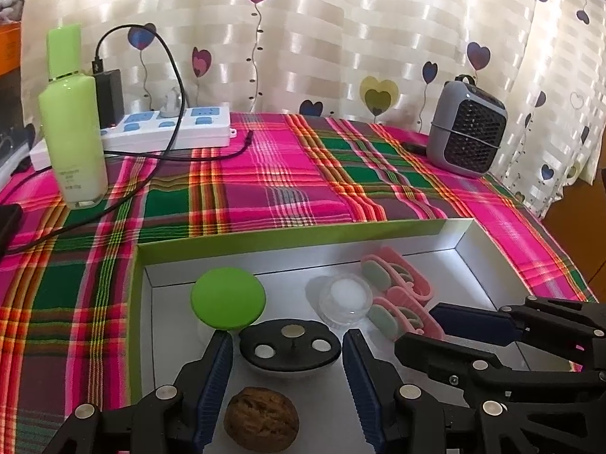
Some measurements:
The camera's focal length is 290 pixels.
Q1. Would the wrinkled brown walnut need a longer hook than the power strip to pull it in to the camera?
A. no B. yes
A1. A. no

Q2. If a gripper meant to grasp the leftmost of the tall green bottle at pixel (68,105) or the power strip in the image slipped onto the other one, which did it end up grasping?
A. the tall green bottle B. the power strip
A2. B. the power strip

Q3. Moving your eyes downward from the top of the picture, which do you hit first: the wrinkled brown walnut or the tall green bottle at pixel (68,105)?
A. the tall green bottle B. the wrinkled brown walnut
A3. A. the tall green bottle

Q4. If the tall green bottle at pixel (68,105) tows the power strip behind it, which way is the pair heading in the image, right or left?
A. right B. left
A4. B. left

Q5. Suppose the tall green bottle at pixel (68,105) and the power strip traded spots. Would the tall green bottle at pixel (68,105) then be nearer the camera than the power strip?
A. no B. yes
A5. A. no

